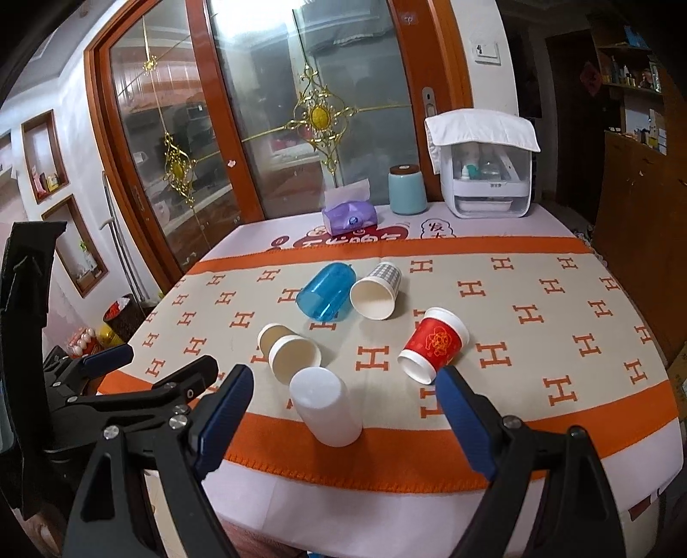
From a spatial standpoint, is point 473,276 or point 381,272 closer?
point 381,272

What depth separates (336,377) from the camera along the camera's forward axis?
24.0 cm

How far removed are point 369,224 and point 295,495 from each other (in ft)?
2.077

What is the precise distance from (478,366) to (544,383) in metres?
0.099

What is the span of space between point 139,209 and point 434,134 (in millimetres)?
1401

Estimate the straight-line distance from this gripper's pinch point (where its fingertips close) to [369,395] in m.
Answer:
0.206

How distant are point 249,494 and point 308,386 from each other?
164 mm

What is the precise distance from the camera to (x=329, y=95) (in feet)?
2.114

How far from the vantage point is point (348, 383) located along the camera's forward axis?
334 mm

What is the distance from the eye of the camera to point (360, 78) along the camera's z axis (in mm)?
599

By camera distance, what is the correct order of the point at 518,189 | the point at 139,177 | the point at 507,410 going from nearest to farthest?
the point at 507,410
the point at 518,189
the point at 139,177

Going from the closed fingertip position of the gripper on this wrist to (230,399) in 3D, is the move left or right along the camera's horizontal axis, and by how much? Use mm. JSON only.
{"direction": "left", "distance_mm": 47}

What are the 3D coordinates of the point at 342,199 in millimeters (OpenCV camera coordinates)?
(-4, -253, 660)

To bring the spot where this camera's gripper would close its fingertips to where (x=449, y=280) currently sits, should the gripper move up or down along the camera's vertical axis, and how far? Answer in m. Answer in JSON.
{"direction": "up", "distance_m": 0.064}

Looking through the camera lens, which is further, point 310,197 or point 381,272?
point 310,197

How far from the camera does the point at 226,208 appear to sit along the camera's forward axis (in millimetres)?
1311

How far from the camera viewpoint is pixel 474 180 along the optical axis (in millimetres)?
559

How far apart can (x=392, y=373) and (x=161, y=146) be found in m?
1.358

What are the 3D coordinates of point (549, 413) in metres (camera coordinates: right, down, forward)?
(0.248, 0.143, 0.221)

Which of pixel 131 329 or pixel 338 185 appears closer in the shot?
pixel 338 185

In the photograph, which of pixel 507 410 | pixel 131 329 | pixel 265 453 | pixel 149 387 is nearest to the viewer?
pixel 507 410

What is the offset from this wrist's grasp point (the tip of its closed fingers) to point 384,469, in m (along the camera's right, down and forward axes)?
(0.041, 0.148, 0.104)

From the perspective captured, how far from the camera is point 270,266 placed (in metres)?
0.627

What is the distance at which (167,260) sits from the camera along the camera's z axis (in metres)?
1.224

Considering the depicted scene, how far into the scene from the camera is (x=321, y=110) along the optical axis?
68.1 cm

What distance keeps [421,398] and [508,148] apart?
622mm

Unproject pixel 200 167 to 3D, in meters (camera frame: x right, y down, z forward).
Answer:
(-0.609, -0.544, 0.896)
